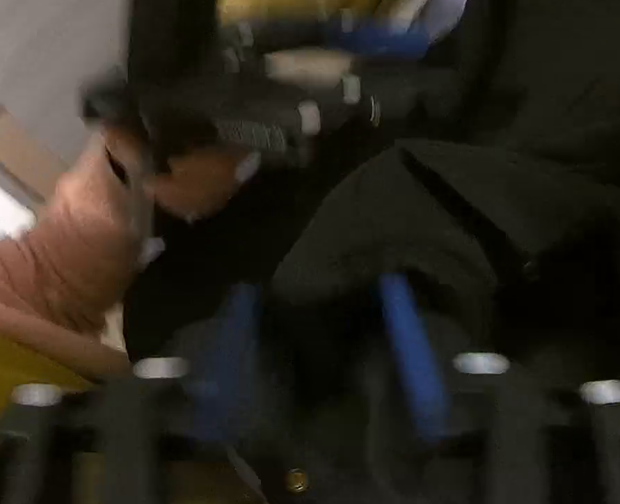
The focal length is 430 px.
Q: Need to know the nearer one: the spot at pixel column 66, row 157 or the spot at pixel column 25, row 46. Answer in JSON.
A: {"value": "spot at pixel column 25, row 46"}
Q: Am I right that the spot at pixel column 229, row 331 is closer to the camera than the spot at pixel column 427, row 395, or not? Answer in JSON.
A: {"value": false}
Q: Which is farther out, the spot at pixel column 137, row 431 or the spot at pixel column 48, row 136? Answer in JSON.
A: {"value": "spot at pixel column 48, row 136"}
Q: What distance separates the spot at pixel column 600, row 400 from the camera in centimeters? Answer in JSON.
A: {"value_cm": 7}
